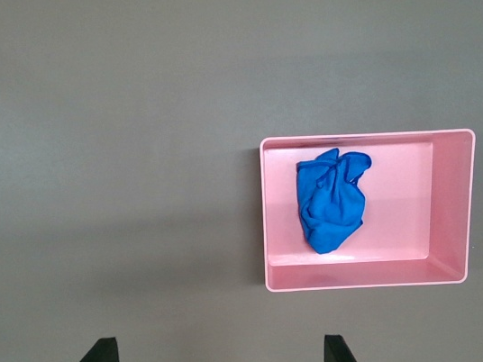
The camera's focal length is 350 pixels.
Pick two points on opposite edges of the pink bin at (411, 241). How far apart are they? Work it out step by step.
True size ≈ 33.3 cm
Edges: (263, 215), (469, 206)
Size in the image = √((469 − 263)² + (215 − 206)²) = 206 px
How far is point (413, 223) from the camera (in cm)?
63.7
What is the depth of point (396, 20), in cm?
57.9
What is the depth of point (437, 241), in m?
0.62
